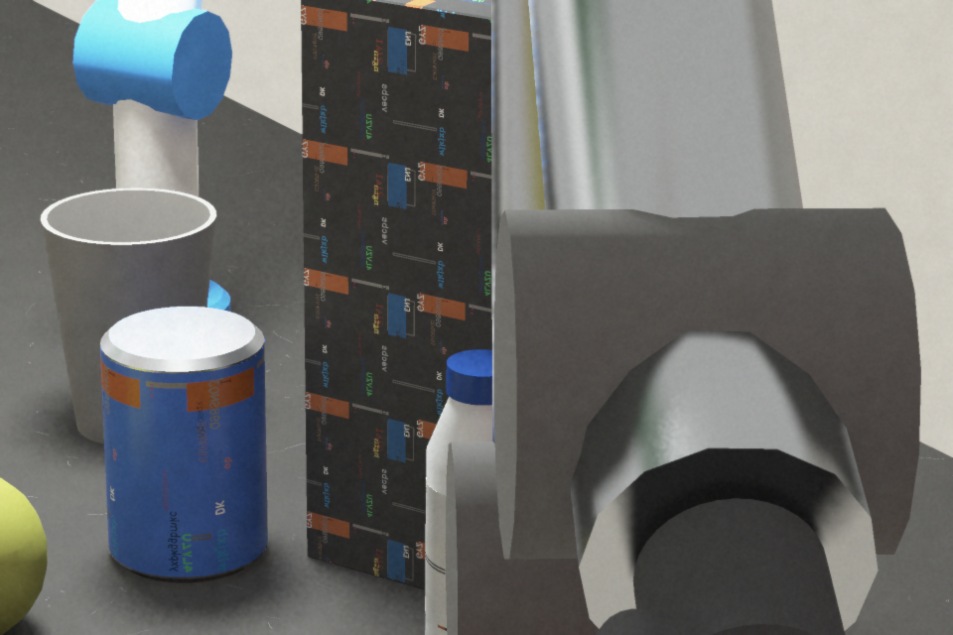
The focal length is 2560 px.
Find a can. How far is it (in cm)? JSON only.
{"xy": [185, 443], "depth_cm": 113.9}
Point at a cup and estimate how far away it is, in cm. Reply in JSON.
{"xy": [121, 273], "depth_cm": 126.3}
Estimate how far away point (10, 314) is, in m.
1.482
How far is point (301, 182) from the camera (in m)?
1.717
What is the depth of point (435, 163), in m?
1.089
